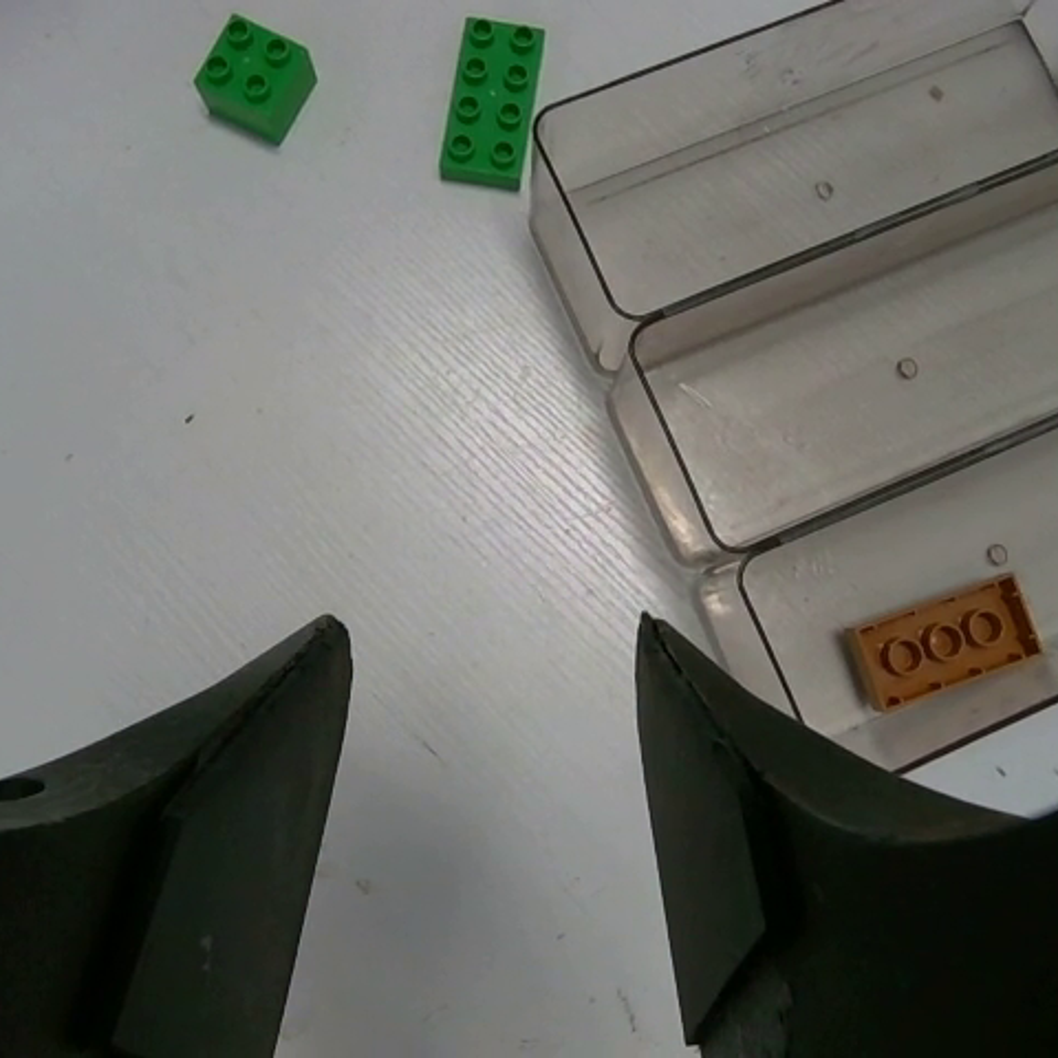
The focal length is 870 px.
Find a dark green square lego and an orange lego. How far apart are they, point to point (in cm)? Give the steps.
Dark green square lego: pixel (254, 82), depth ≈ 31.7 cm
Orange lego: pixel (926, 649), depth ≈ 30.9 cm
Difference in the image plane ≈ 32.2 cm
Depth difference = 31.7 - 30.9 = 0.8 cm
Straight-line distance = √(difference in the image plane² + depth difference²) = √(32.2² + 0.8²) = 32.2 cm
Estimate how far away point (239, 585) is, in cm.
31.6
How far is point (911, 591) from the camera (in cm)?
32.3
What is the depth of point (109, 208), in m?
0.330
